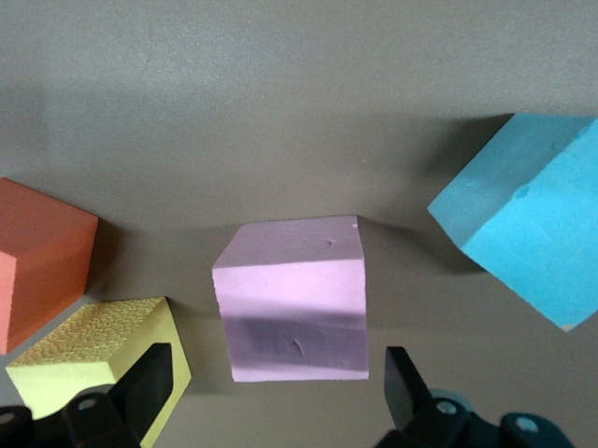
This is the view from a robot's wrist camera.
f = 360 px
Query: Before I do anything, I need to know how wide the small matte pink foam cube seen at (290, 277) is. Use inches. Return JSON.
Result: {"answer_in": 2.5}
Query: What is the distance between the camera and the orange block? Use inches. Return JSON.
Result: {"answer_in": 7.2}
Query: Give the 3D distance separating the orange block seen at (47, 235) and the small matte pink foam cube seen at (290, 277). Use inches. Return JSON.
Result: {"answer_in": 5.1}
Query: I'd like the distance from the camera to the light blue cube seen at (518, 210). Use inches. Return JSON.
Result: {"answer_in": 5.2}
